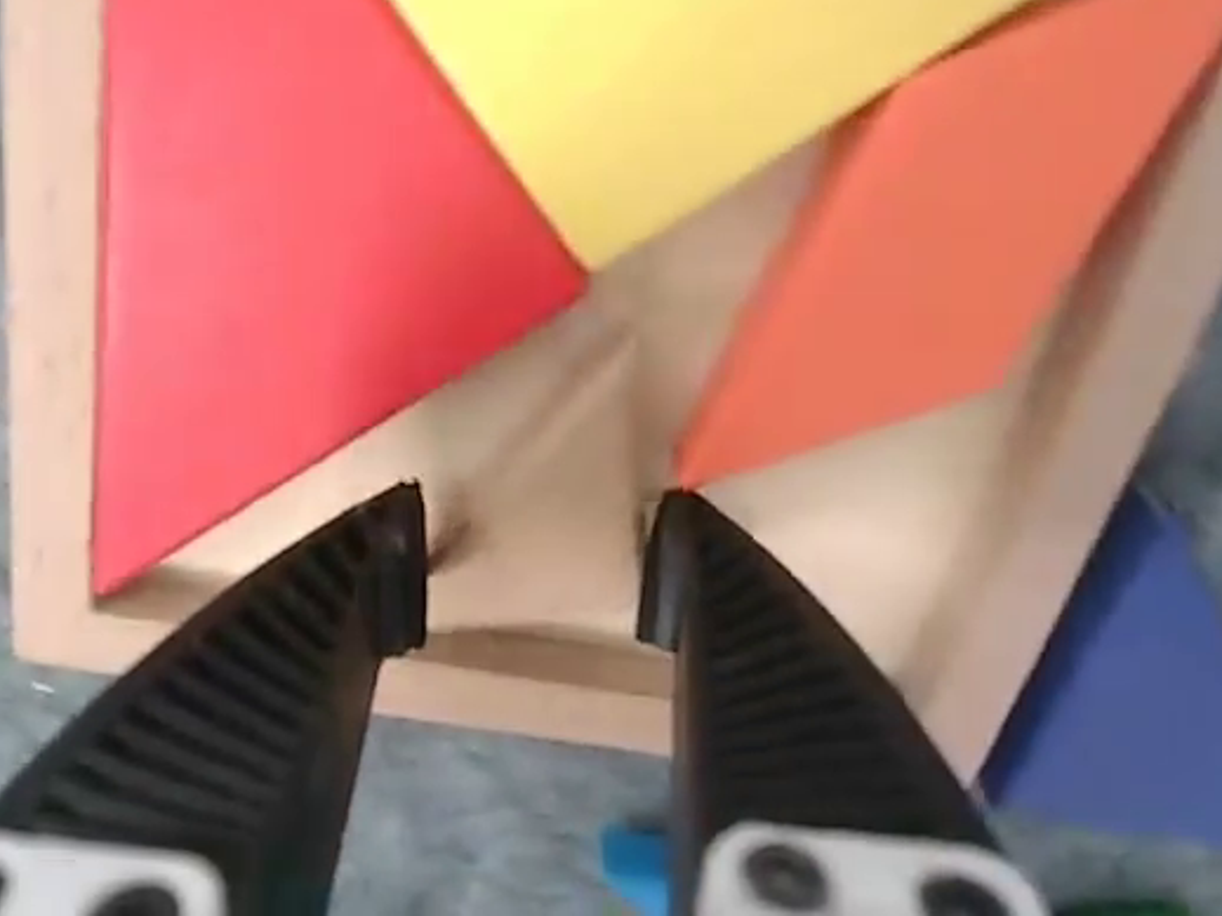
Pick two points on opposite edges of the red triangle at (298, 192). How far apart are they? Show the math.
Physical span ≈ 4.3 cm
Edge pixels: (102, 189), (526, 197)
Span in pixels = √((526 - 102)² + (197 - 189)²) = 424 px
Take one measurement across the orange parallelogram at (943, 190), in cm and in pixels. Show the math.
Physical span ≈ 2.8 cm
Edge pixels: (847, 128), (1071, 274)
Span in pixels = √((1071 - 847)² + (274 - 128)²) = 267 px
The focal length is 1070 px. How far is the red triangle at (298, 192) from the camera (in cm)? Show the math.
Depth = focal length · physical span / span in pixels = 1070 · 4.3 / 424 = 10.9 cm
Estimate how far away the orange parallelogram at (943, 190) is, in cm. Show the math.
Depth = focal length · physical span / span in pixels = 1070 · 2.8 / 267 = 11.2 cm
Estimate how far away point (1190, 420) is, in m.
0.12
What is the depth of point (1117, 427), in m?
0.12
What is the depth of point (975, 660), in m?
0.13
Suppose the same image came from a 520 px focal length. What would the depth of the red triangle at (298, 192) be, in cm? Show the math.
Depth = focal length · physical span / span in pixels = 520 · 4.3 / 424 = 5.3 cm
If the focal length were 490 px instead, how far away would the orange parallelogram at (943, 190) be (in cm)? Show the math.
Depth = focal length · physical span / span in pixels = 490 · 2.8 / 267 = 5.1 cm
